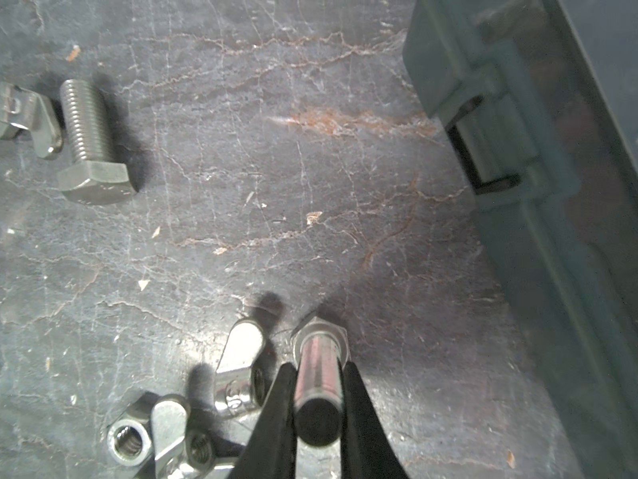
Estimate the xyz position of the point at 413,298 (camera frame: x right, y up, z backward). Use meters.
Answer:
(0.041, -0.024, -0.119)

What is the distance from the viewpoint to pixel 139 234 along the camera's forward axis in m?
0.131

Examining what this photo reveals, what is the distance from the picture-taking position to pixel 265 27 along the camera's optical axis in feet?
0.392

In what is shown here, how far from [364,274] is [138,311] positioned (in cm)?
11.1

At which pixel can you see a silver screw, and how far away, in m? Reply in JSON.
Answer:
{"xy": [316, 352], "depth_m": 0.097}

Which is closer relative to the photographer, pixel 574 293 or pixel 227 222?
pixel 574 293

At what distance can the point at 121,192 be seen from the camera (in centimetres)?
12.2

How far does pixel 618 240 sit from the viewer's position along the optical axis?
4.26 inches

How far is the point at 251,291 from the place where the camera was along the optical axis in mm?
126

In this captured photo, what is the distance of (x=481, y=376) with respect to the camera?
0.386ft

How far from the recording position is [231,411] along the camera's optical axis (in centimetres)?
11.4

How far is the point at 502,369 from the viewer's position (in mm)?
117

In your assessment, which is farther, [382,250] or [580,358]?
[382,250]

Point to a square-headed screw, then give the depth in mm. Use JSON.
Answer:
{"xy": [89, 141], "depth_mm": 116}

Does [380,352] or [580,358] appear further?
[380,352]

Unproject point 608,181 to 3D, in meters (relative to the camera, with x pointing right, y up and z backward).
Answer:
(0.117, 0.022, -0.107)

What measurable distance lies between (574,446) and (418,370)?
68 millimetres

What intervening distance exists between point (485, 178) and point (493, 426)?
0.335 feet

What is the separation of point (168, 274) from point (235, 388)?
0.194 feet
